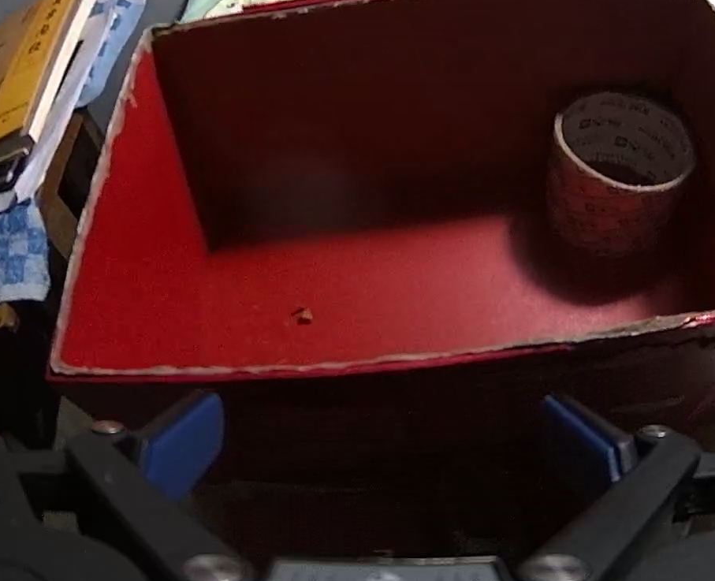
Given the surface at (426,486) and the surface at (451,40), return the one closer to the camera.
surface at (426,486)
What distance separates the surface at (467,59) from the camera in centimetres? Roughly is fine. Digits only.
30
Determine the distance from the surface at (467,59) to the surface at (418,307). (Unit: centimetres) Roughly is fine. Digits only.
14
How much farther away does the red box at (118,222) sit than the surface at (237,419) in centimetres? Roughly is fine. Digits only.
4
Please tell me the depth of the surface at (608,273) as seen from the camera. (Unit: centimetres) Roughly is fine. Digits only.
31
